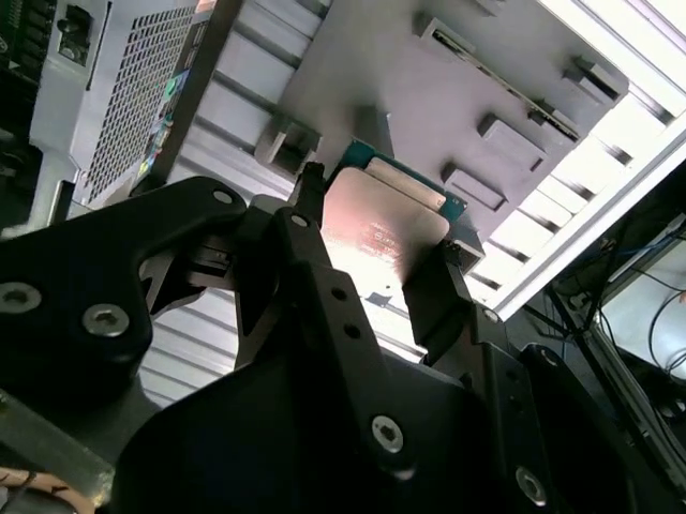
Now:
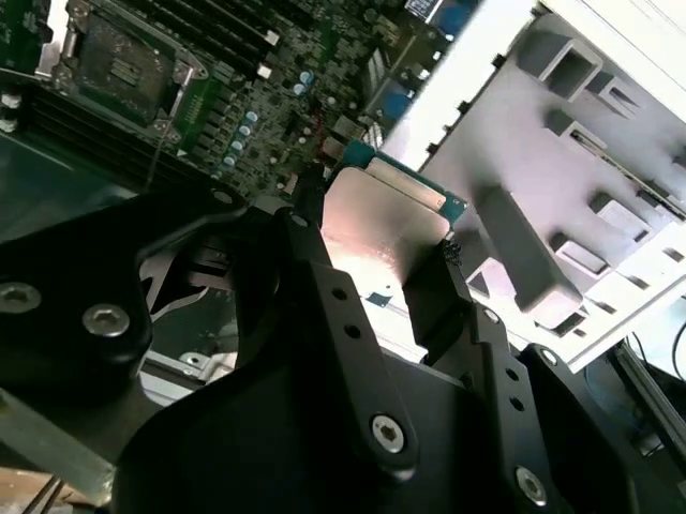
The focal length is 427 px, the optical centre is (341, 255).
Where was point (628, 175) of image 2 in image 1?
[509, 88]
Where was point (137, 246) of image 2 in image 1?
on the gripper
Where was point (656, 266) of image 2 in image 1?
[565, 205]
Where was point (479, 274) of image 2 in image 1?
hidden
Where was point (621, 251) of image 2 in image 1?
[521, 185]
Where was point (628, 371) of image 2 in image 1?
[599, 357]
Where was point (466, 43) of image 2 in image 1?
out of view
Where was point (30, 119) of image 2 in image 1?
out of view
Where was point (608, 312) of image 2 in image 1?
[520, 260]
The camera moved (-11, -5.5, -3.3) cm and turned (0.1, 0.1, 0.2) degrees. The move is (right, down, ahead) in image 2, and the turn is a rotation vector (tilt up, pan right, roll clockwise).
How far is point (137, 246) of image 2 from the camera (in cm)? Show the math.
Same point in image 1: it moves with the camera, so can't triangulate
Estimated depth ≈ 8.1 cm
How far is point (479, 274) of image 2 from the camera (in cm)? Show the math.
Same point in image 1: hidden, so can't triangulate
Estimated depth ≈ 40.4 cm
